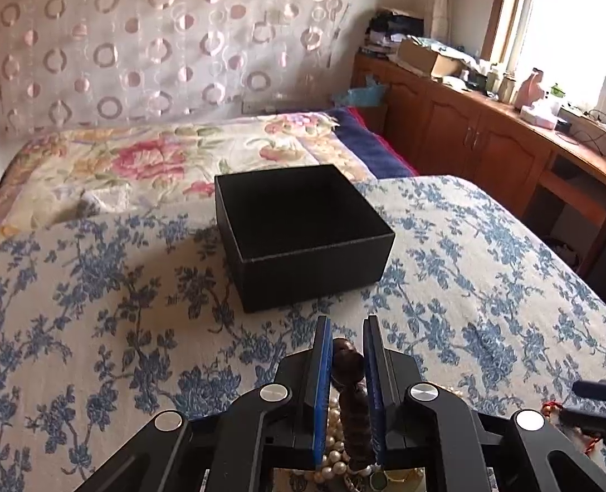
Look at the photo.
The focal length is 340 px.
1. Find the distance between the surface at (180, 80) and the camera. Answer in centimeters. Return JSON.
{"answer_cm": 178.1}
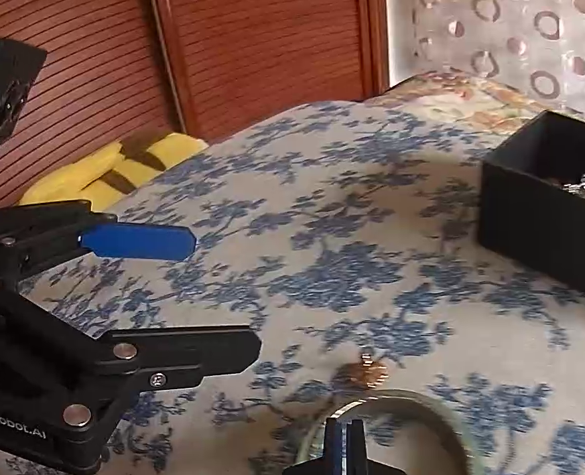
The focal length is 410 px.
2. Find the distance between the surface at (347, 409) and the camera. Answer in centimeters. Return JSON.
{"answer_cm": 15.7}
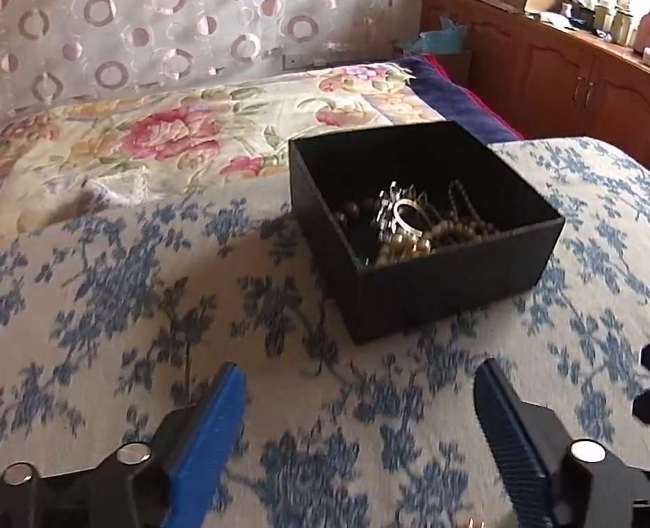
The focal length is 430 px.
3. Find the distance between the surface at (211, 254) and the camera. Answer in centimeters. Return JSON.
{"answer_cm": 27.7}
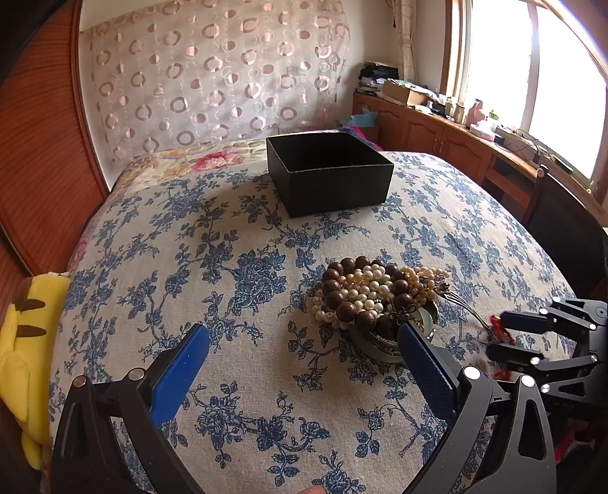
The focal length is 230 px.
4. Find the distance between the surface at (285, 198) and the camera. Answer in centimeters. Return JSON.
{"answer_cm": 25.8}
